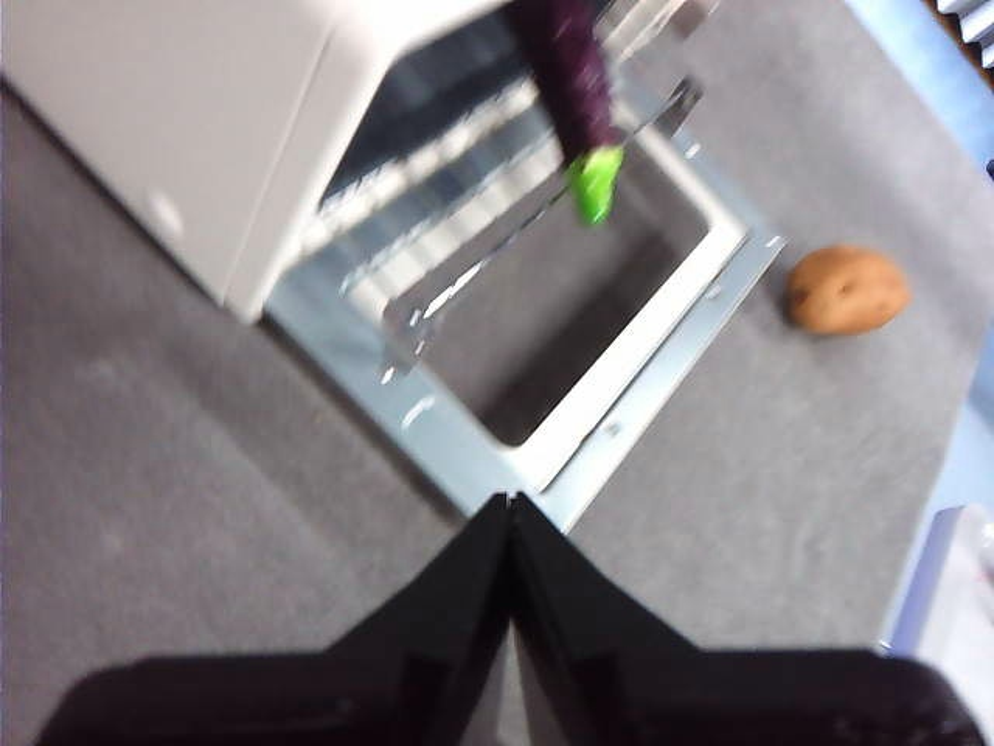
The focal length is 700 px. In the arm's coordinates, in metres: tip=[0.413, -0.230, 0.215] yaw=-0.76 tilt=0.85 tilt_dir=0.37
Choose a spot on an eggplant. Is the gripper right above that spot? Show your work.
Eggplant: pixel (566, 75)
Where the gripper would land: (297, 615)
Error right in the picture ≈ 0.074 m
Error up in the picture ≈ 0.227 m
Picture right, in the arm's axes = (cos(yaw), sin(yaw)) = (cos(-0.76), sin(-0.76)) = (0.725, -0.689)
Picture up, in the arm's axes = (-sin(yaw), cos(yaw)) = (0.689, 0.725)
Move = error right × picture right + error up × picture up = 0.074 × (0.725, -0.689) + 0.227 × (0.689, 0.725) = (0.210, 0.114) m
Goal = tip + move = (0.413, -0.230) + (0.210, 0.114) = (0.623, -0.116) m
Distance to move = √(0.210² + 0.114²) = 0.239 m
Lined up (within 0.02 m)? 0.239 ≥ 0.02, so no
